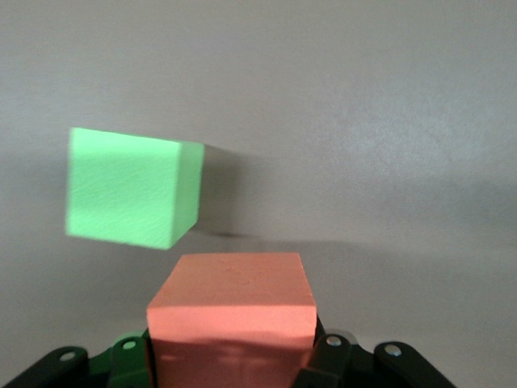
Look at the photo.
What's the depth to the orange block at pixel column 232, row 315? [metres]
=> Roughly 0.108 metres.
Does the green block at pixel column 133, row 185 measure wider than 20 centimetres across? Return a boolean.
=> False
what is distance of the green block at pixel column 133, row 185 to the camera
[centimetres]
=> Roughly 17.4 centimetres.
